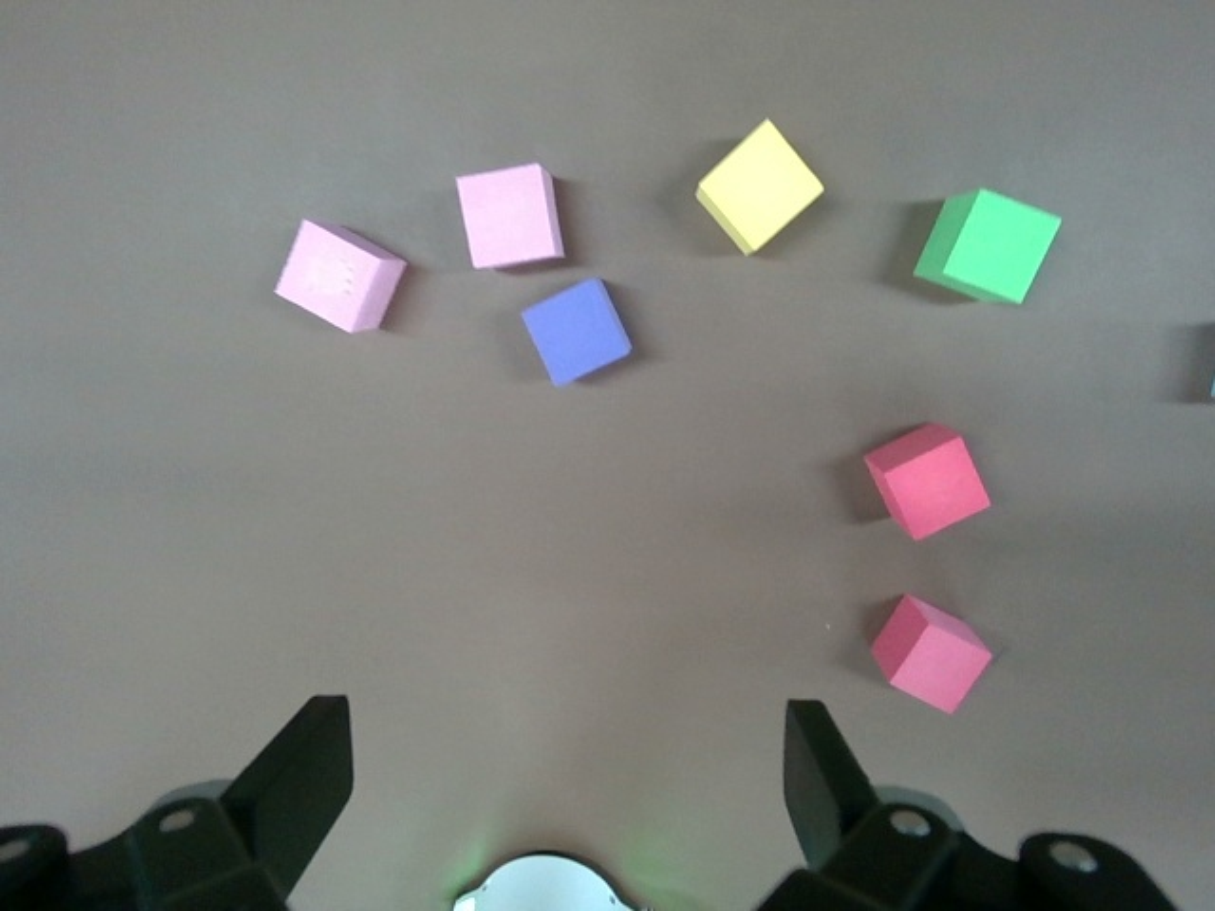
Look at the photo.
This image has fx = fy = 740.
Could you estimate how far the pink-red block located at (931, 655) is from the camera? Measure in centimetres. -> 58 centimetres.
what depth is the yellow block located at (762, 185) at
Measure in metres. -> 0.51 metres.
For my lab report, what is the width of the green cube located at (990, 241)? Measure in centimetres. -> 8 centimetres.
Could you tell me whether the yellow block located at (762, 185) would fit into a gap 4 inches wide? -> Yes.
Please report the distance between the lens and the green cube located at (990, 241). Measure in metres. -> 0.50 metres.
